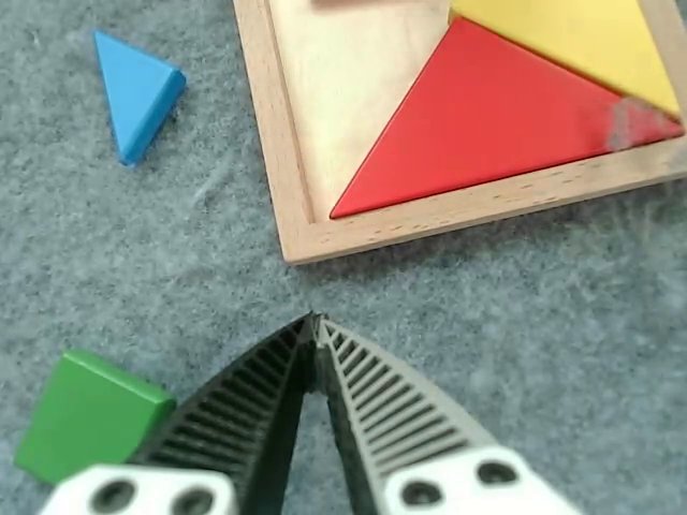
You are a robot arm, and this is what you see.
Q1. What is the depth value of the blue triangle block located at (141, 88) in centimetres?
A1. 15.0

